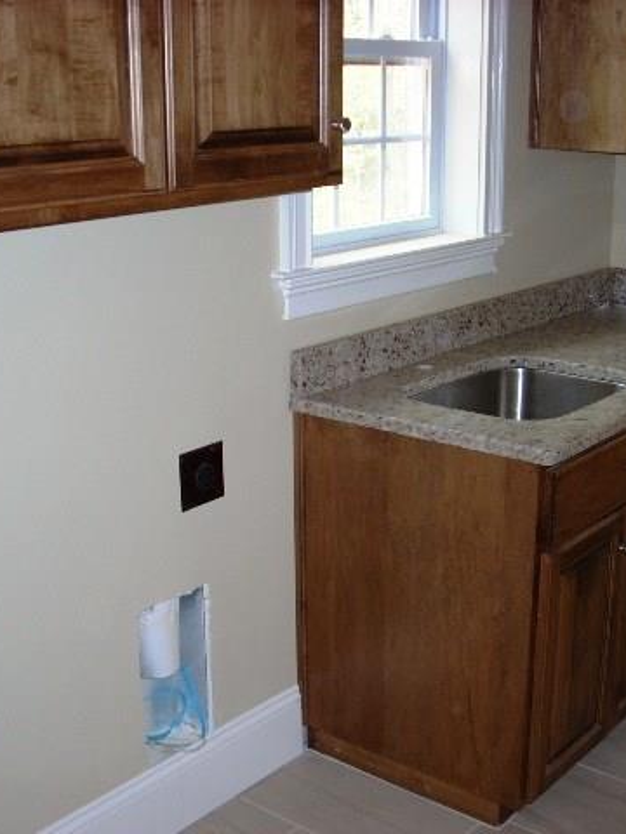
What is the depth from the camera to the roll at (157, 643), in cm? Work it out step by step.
Opposite edges: (159, 602), (160, 679)
Actual size across the view ≈ 16.1 cm
Apparent size = √((160 - 159)² + (679 - 602)²) = 77 px
Focal length ≈ 1190 px
Distance = focal length · actual size / apparent size = 1190 · 16.1 / 77 = 248.8 cm
